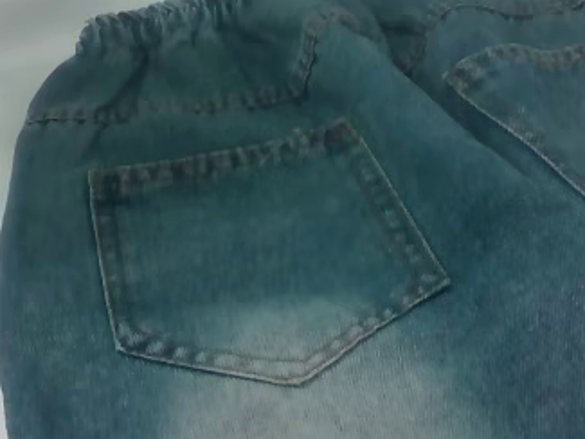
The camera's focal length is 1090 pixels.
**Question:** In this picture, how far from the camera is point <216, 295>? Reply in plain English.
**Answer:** 37.8 centimetres, roughly.

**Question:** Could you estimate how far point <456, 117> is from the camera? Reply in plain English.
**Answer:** 44.5 centimetres from the camera.

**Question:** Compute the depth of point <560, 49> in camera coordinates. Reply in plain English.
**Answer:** Maybe 47.9 centimetres.

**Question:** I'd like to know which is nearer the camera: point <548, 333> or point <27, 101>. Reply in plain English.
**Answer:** Point <548, 333> is nearer.

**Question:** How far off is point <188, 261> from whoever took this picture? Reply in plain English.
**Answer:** Its depth is about 39.3 centimetres.

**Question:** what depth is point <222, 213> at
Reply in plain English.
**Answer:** Approximately 41.4 centimetres.

